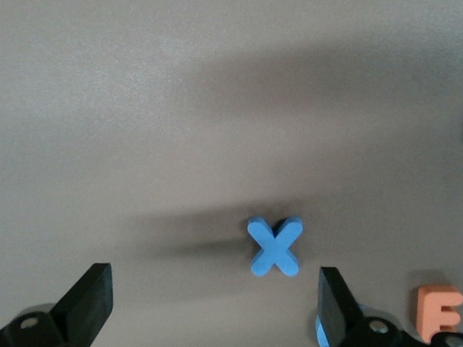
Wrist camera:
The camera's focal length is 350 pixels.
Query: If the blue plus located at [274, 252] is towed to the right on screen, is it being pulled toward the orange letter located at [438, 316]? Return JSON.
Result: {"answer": "yes"}
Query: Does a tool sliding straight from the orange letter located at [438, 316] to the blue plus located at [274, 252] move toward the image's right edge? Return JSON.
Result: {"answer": "no"}
